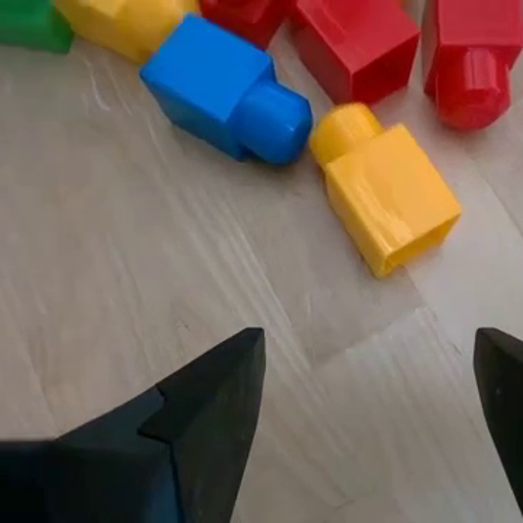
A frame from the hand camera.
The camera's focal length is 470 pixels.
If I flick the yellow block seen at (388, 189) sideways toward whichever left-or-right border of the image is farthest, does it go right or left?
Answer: left
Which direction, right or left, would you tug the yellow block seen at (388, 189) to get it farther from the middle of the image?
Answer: right
